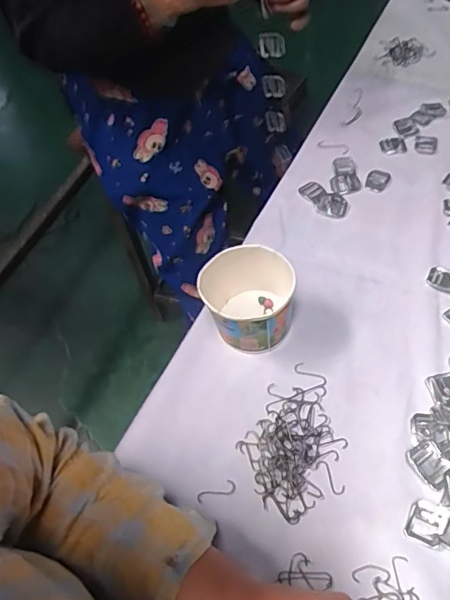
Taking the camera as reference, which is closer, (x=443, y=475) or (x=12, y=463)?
(x=12, y=463)

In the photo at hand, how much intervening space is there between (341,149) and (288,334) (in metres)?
0.310

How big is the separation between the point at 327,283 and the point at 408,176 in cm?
20.7

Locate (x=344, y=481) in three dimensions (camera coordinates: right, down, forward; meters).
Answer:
(0.110, 0.168, 0.400)

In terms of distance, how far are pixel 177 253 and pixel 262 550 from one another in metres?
0.639

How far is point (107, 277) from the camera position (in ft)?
5.161

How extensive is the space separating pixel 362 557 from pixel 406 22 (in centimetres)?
86.3

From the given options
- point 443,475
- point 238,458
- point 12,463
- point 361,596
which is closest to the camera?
point 12,463

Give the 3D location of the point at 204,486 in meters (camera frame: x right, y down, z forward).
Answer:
(-0.017, 0.174, 0.422)

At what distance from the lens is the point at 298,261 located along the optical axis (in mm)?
570

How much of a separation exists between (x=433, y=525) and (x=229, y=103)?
0.740m

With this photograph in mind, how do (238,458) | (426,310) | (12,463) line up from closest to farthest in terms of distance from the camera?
(12,463) → (238,458) → (426,310)

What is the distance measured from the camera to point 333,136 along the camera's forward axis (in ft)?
2.253

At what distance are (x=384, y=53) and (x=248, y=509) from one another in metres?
0.741

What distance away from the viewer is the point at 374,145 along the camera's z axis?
0.671 metres

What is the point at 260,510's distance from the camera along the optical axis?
400mm

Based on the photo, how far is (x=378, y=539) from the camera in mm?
361

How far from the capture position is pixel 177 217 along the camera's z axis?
891mm

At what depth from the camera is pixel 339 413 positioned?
44.4cm

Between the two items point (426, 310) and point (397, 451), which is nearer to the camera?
point (397, 451)

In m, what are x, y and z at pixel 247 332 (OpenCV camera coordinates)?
(0.026, 0.035, 0.461)

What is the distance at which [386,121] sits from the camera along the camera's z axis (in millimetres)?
693

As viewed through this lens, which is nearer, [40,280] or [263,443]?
[263,443]
